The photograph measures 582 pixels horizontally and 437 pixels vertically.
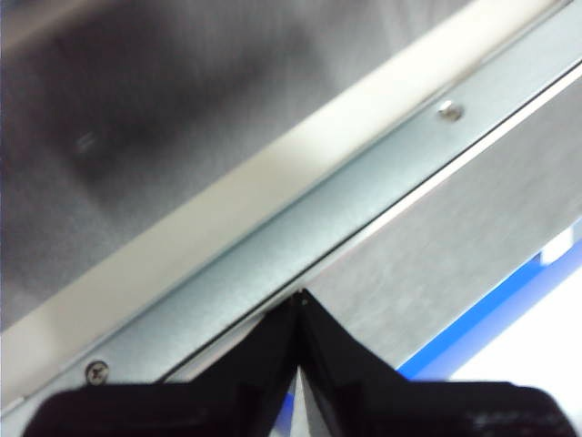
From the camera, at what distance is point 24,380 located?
0.123m

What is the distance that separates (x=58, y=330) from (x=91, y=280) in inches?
0.68

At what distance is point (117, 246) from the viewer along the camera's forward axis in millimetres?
247

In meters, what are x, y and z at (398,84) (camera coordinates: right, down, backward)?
(0.036, -0.048, -0.147)

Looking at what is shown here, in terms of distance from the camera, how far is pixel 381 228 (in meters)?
0.130

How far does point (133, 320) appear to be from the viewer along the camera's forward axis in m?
0.119

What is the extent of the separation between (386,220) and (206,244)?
0.192ft

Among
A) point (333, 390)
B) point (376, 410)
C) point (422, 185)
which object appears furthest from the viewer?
point (422, 185)

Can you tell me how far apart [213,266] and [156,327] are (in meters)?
0.023

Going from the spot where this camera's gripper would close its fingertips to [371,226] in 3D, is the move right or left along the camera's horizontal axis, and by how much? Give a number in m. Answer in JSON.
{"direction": "right", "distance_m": 0.022}

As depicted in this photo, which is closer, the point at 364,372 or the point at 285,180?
the point at 364,372

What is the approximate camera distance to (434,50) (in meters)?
0.149

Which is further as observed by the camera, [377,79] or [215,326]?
[377,79]

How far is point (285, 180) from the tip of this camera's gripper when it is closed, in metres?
0.047

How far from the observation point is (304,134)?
147mm

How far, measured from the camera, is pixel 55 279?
0.241 m

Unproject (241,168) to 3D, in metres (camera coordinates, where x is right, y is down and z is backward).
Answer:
(-0.020, -0.018, -0.144)

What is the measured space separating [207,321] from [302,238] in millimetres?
37

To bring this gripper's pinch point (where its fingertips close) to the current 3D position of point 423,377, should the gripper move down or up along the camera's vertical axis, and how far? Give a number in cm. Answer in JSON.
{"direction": "down", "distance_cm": 8.2}

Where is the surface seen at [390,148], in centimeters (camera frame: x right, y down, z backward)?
(2.9, -2.2, -13.1)

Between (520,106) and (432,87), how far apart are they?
0.094ft

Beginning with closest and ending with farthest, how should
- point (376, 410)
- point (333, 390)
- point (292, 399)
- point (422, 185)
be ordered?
point (376, 410), point (333, 390), point (292, 399), point (422, 185)

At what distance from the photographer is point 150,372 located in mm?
116

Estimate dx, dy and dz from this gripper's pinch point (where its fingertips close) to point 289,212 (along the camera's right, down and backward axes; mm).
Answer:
(-4, -32, -3)

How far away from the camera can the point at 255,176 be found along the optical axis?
0.471 feet

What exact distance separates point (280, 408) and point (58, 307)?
83 millimetres
